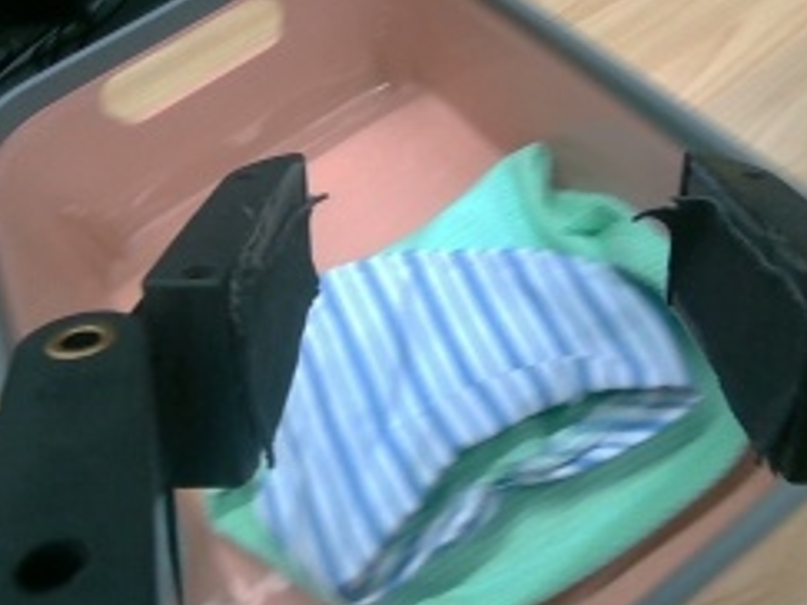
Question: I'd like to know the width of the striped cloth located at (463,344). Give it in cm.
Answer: Around 8.9 cm across.

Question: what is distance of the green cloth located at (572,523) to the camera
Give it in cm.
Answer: Its depth is about 21.3 cm.

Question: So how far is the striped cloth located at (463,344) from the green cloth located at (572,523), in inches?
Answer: Approximately 2.5 in.

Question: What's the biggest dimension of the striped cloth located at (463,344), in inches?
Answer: About 5.1 in, I think.

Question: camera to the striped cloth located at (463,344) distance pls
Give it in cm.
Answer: Roughly 23.2 cm.

